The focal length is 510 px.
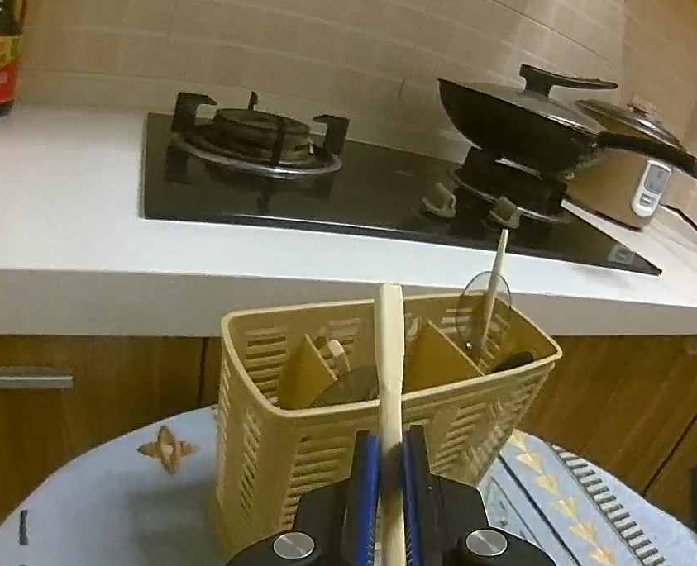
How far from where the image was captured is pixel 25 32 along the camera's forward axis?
629 millimetres

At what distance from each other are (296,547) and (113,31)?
0.86 m

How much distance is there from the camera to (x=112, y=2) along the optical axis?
67.0cm

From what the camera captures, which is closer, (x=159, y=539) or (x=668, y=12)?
(x=159, y=539)

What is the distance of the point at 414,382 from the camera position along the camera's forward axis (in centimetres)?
31.8

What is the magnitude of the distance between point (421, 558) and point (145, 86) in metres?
0.86

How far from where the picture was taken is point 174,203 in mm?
409

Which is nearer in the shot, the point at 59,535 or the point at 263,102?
the point at 59,535

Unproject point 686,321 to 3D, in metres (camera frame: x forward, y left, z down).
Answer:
(0.623, -0.491, 0.049)

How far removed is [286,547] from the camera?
7.6 centimetres

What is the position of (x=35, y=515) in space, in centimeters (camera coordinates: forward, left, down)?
(24.8, 19.9, 13.7)

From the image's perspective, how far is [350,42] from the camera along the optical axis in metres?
0.86

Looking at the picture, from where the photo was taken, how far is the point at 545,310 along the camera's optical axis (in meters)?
0.47

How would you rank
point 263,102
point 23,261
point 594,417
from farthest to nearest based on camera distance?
point 263,102, point 594,417, point 23,261

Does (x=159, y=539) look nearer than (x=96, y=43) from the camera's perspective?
Yes

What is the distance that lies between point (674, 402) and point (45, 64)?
1.26m

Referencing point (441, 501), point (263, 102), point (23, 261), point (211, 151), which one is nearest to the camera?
point (441, 501)

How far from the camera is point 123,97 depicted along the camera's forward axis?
757 mm

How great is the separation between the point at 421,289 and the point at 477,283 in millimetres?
65

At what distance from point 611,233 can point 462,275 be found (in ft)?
1.95

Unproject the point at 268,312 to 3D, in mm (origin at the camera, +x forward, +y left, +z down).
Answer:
(245, 39, 14)

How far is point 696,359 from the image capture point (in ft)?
2.41

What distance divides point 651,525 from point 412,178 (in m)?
0.54
